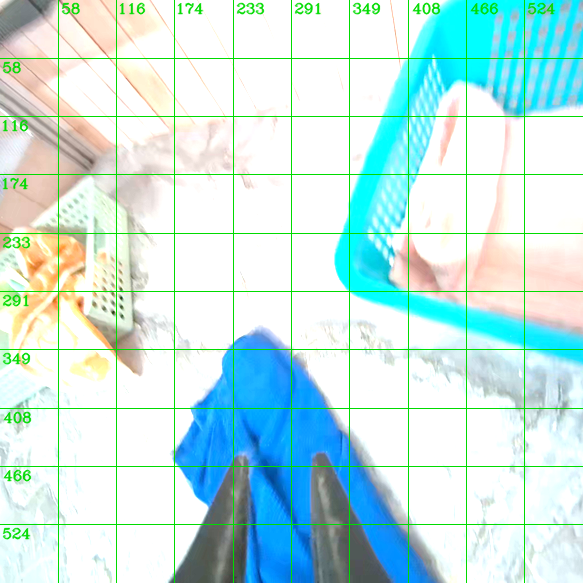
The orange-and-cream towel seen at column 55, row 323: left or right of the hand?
Left.
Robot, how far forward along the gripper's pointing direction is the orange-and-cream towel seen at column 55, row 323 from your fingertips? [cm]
Approximately 28.4 cm.
